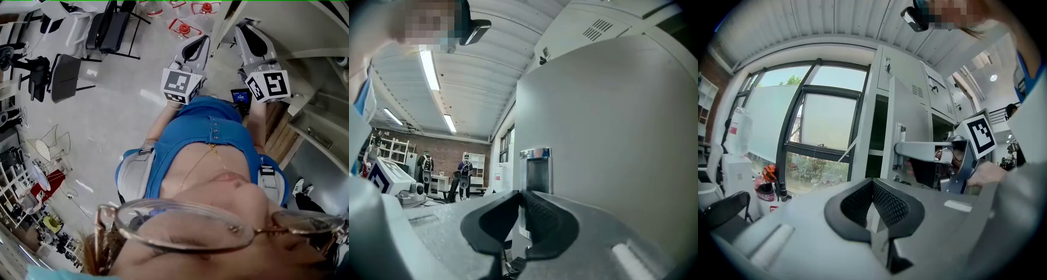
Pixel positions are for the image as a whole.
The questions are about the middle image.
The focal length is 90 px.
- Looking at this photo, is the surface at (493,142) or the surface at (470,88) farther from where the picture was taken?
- the surface at (493,142)
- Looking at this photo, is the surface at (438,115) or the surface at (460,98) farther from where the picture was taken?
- the surface at (438,115)
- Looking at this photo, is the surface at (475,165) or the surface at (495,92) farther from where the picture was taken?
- the surface at (475,165)
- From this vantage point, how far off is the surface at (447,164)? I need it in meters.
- 3.44 m
